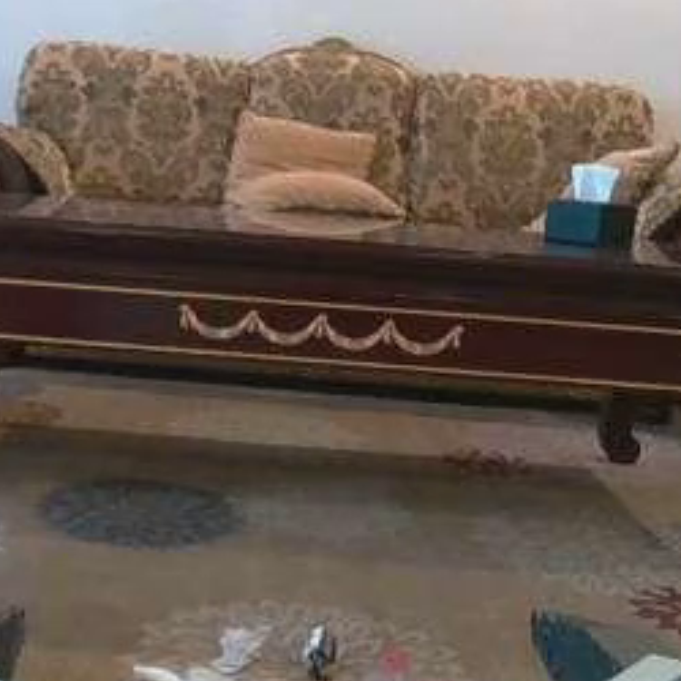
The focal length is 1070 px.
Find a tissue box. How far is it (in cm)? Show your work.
Position in the image: (573, 222)
Endpoints: (545, 219), (632, 228)
Span in pixels = √((632 - 545)² + (228 - 219)²) = 87 px
Real span ≈ 15.9 cm
Depth = focal length × real span / span in pixels = 1070 × 15.9 / 87 = 195.6 cm
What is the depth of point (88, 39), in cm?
372.6
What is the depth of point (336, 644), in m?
1.32
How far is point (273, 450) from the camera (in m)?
2.37
